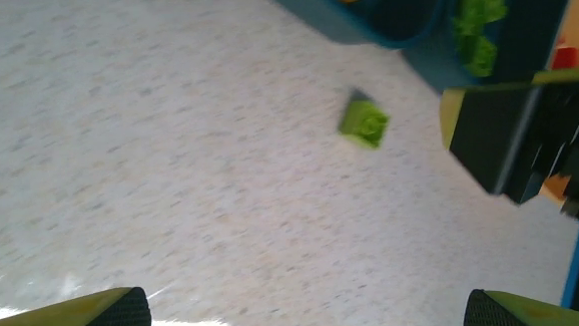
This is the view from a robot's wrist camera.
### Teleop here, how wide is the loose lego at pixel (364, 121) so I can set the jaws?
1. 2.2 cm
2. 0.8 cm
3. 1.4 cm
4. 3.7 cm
4

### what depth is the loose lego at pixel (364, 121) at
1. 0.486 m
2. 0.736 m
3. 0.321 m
3

